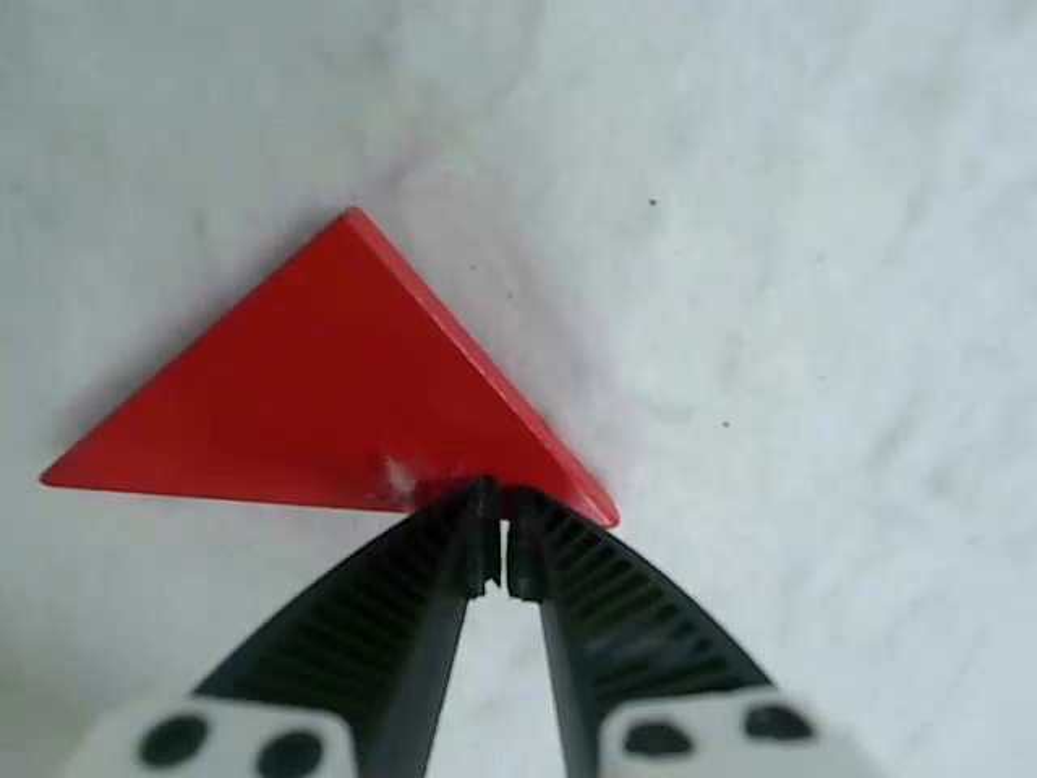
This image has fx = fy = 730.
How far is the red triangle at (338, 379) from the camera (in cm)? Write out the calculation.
Physical span ≈ 4.8 cm
Edge pixels: (329, 505), (351, 210)
Apparent span = √((351 - 329)² + (505 - 210)²) = 296 px
Depth = focal length · physical span / apparent span = 730 · 4.8 / 296 = 11.8 cm
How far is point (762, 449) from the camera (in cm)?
13.0
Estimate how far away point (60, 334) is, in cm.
11.9
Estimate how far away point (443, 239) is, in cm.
11.6
